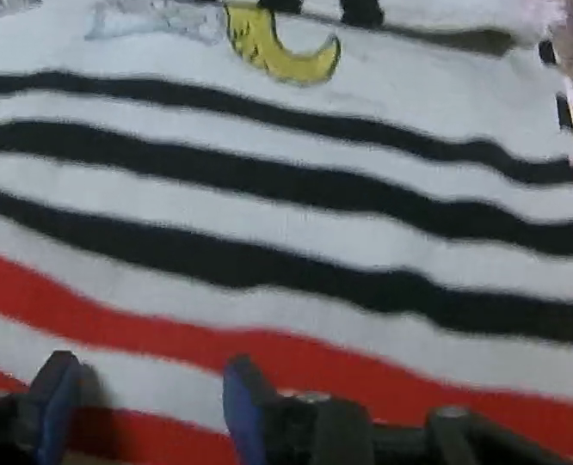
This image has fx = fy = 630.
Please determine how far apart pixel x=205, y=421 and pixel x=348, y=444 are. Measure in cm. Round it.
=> 9cm
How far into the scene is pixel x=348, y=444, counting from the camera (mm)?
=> 84mm
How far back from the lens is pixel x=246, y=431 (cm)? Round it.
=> 11cm
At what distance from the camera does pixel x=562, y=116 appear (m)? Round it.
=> 0.26m
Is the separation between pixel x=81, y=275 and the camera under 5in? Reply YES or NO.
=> NO
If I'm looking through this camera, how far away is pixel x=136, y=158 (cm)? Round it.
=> 22cm
